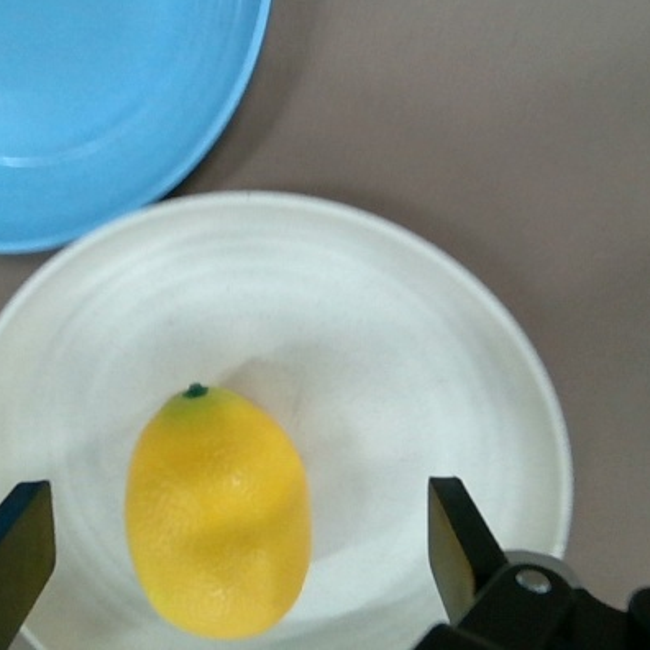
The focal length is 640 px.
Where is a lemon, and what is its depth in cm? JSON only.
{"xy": [219, 509], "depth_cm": 19.1}
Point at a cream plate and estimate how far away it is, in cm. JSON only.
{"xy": [409, 338], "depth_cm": 22.1}
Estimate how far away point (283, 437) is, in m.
0.214
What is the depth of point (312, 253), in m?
0.219
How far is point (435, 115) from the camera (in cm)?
22.4
